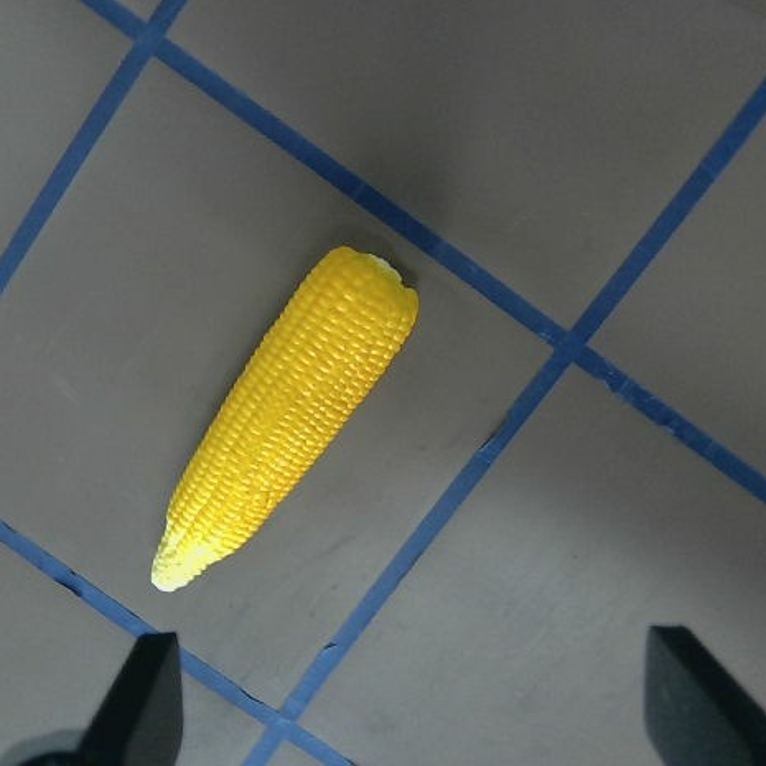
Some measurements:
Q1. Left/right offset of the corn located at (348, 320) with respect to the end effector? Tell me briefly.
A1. 1.2 centimeters to the left or so.

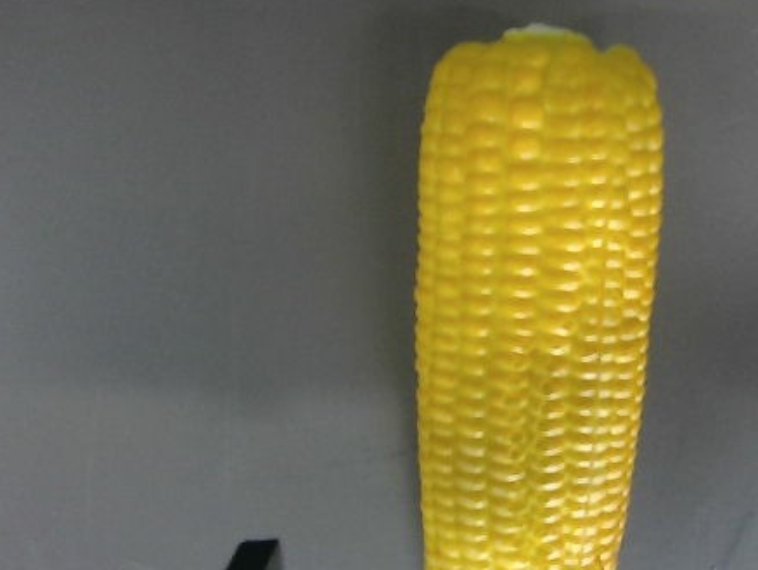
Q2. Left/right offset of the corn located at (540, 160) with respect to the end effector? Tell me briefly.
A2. 0.3 centimeters to the right or so.

